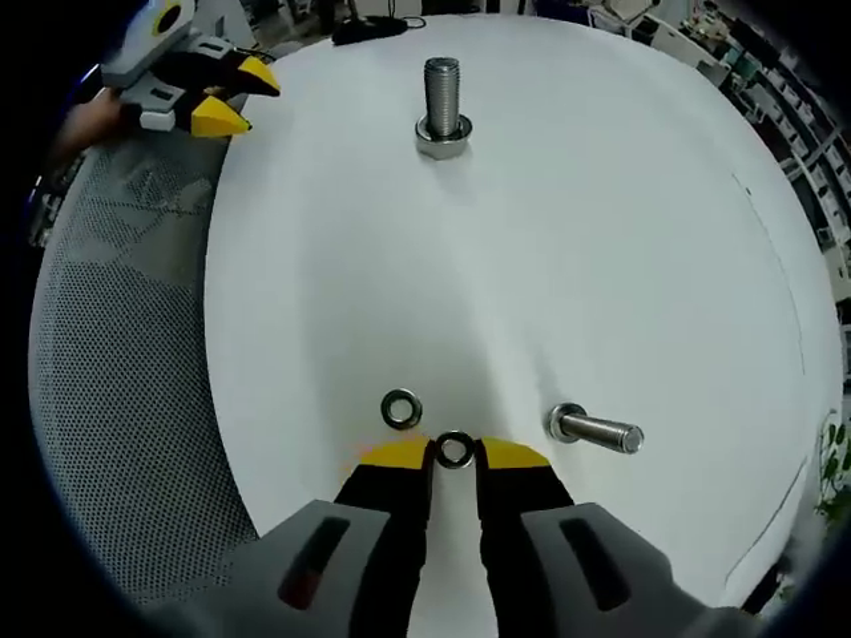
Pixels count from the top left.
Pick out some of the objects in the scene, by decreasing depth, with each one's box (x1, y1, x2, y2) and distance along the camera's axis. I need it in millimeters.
1. silver metal bolt: [415, 57, 472, 160]; 147 mm
2. silver metal bolt: [547, 404, 644, 455]; 110 mm

